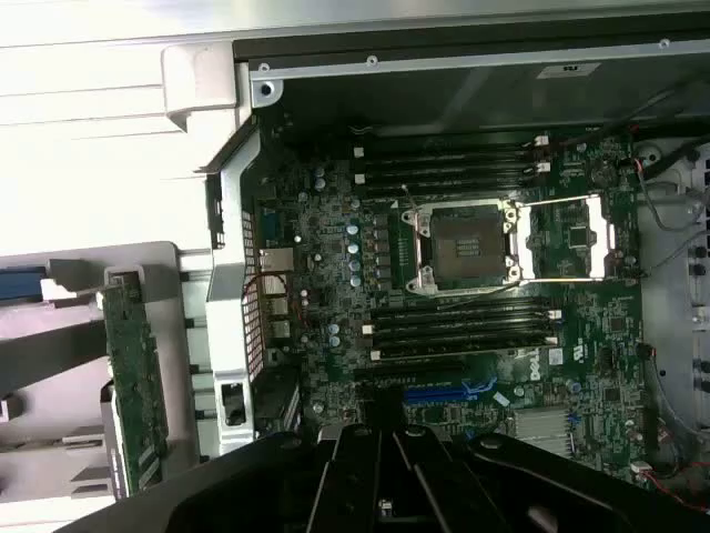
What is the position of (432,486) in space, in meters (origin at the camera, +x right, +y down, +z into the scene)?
(0.015, 0.040, 0.082)

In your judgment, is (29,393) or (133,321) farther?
(29,393)

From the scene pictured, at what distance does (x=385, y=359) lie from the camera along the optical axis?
0.346m

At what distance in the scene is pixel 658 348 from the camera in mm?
370

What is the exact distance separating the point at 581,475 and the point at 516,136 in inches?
12.10

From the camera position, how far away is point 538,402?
1.163ft

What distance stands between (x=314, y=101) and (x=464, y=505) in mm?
232

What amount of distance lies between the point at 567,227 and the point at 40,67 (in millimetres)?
454

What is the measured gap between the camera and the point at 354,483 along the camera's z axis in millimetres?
83

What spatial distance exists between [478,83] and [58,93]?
1.116ft

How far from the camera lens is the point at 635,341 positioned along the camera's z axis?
0.354 meters

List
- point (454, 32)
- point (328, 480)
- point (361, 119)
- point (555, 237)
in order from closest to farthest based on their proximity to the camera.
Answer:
point (328, 480), point (454, 32), point (361, 119), point (555, 237)

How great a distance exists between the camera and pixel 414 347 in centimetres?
34.9

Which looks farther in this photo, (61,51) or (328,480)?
(61,51)

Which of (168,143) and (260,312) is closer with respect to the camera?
(260,312)

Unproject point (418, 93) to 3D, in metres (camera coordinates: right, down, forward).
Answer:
(0.039, -0.108, 0.263)

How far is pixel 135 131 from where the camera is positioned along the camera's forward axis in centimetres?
36.1

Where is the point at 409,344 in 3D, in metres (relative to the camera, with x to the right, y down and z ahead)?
(0.045, 0.058, 0.349)

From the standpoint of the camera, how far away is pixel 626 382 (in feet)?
1.163

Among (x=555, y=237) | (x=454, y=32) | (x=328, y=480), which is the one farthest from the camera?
(x=555, y=237)

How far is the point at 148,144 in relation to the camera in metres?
0.361

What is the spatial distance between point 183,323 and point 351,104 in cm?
22.4

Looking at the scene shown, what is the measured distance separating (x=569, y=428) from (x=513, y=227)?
0.561ft
